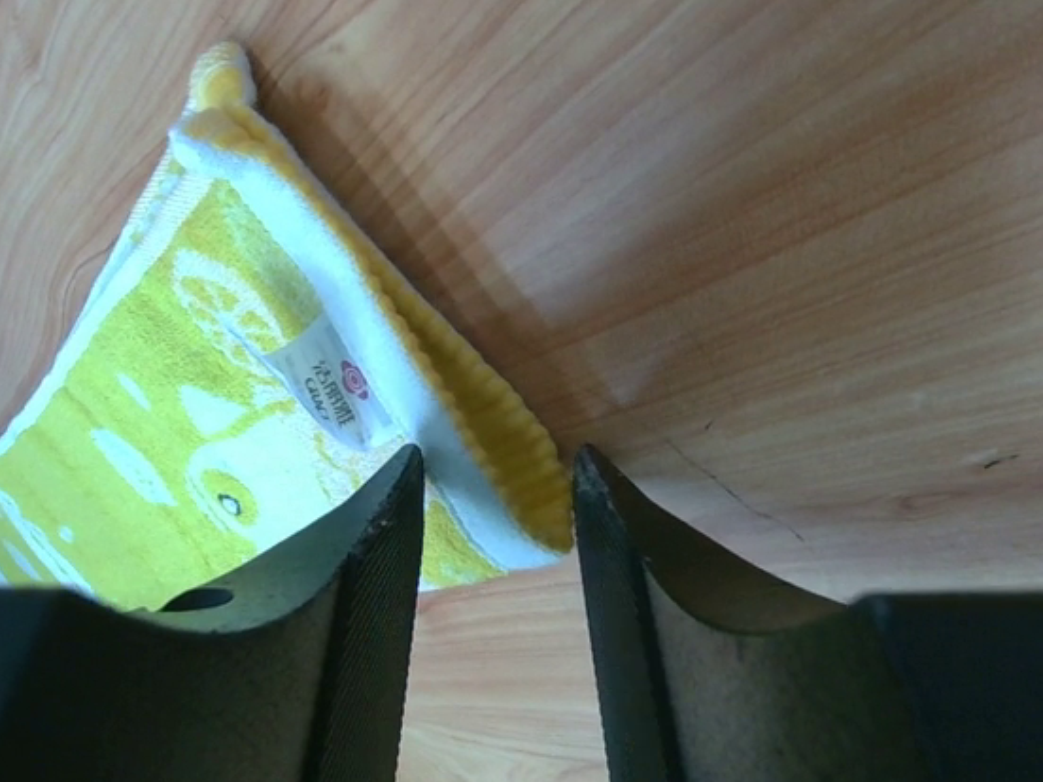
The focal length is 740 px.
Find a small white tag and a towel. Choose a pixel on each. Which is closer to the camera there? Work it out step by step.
Small white tag: pixel (314, 365), depth ≈ 15.8 cm
Towel: pixel (252, 359), depth ≈ 17.9 cm
Comparison: 15.8 < 17.9
Closer: small white tag
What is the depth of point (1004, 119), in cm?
8.4
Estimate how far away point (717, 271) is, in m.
0.11
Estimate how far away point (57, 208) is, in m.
0.22
